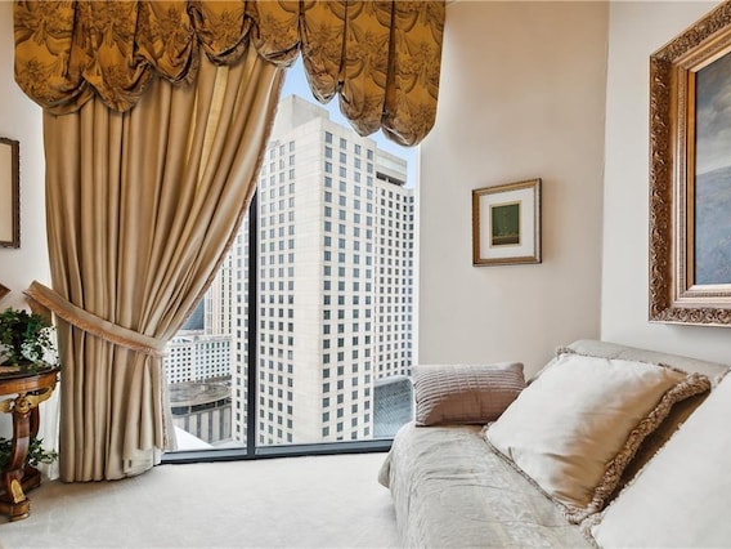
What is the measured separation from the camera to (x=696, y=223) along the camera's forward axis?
4.79 feet

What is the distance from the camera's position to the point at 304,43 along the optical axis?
2117mm

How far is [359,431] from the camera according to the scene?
2565mm

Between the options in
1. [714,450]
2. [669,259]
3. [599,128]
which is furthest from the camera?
[599,128]

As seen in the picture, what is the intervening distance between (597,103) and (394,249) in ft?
4.50

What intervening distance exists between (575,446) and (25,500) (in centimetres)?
222

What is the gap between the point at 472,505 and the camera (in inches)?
41.7

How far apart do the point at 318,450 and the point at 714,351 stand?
2.02 m

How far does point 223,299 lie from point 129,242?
613mm

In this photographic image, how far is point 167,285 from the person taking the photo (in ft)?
6.98

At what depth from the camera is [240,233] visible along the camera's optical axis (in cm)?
246

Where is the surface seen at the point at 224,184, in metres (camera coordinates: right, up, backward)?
(-0.75, 0.48, -2.16)

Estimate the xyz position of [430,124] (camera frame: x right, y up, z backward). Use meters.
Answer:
(0.37, 0.84, -2.23)

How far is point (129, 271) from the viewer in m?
2.10

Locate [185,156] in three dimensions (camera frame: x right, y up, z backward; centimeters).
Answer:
(-96, 63, -217)

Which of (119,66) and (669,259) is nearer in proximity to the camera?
(669,259)

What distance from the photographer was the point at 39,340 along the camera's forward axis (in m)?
1.97

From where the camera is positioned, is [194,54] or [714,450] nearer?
[714,450]

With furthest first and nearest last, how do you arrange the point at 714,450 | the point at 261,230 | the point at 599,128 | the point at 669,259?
the point at 261,230
the point at 599,128
the point at 669,259
the point at 714,450

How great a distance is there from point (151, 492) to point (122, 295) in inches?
38.5

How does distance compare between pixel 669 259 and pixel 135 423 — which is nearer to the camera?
pixel 669 259

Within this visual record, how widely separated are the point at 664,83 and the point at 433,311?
1.53 meters

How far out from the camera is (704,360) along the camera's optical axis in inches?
55.4
